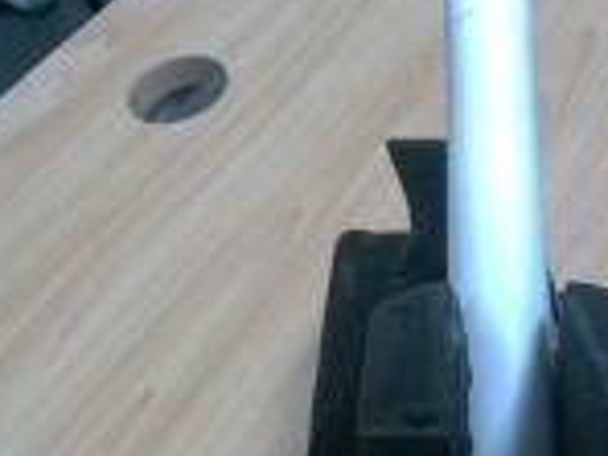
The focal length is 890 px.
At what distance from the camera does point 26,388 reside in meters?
0.351

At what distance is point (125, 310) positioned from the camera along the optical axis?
36.6 cm

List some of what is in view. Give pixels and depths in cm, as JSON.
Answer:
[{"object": "slim white plastic tube", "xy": [495, 149], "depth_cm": 12.4}]

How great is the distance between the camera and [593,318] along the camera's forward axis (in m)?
0.094

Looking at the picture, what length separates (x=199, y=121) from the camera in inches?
17.18

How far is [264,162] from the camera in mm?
406

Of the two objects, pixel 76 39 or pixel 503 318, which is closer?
pixel 503 318

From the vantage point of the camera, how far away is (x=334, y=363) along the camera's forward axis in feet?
0.797

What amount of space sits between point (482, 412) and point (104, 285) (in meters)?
0.296

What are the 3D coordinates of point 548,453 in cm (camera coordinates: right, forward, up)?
(2.8, 9.8, -2.6)

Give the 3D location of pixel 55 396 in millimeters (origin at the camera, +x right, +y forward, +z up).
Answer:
(-92, 345, -64)

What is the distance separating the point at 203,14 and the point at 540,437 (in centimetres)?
42.5

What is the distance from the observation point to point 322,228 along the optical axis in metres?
0.372

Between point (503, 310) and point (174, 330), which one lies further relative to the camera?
point (174, 330)

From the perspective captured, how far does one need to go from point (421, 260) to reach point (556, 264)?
85 millimetres

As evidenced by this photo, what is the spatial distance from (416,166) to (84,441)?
159mm

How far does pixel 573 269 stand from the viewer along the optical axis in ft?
1.079
